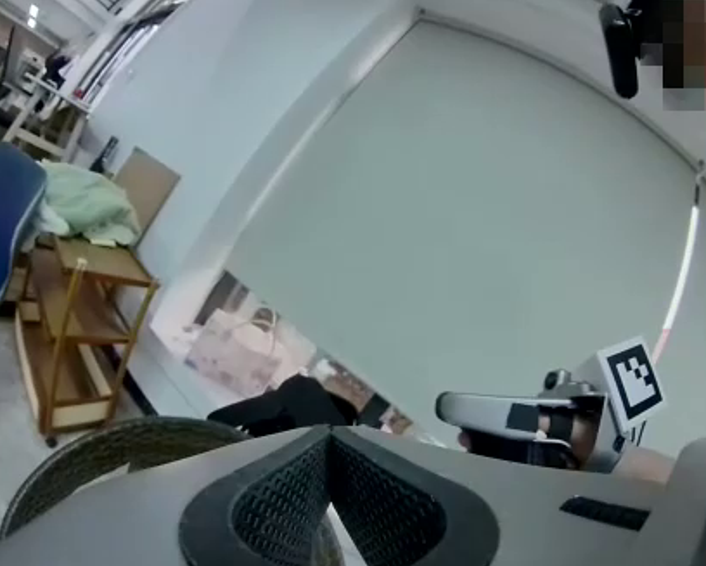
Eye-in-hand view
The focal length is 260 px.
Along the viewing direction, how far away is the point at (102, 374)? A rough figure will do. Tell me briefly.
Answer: The point at (102, 374) is at a depth of 0.71 metres.
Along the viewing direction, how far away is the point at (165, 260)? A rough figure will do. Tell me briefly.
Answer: The point at (165, 260) is at a depth of 0.96 metres.
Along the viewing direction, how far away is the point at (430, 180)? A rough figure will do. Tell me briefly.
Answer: The point at (430, 180) is at a depth of 0.99 metres.
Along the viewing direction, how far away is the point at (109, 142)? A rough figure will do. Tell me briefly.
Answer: The point at (109, 142) is at a depth of 1.18 metres.
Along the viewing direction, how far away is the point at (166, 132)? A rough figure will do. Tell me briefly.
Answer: The point at (166, 132) is at a depth of 1.13 metres.
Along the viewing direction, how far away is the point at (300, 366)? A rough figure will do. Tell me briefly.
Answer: The point at (300, 366) is at a depth of 1.27 metres.
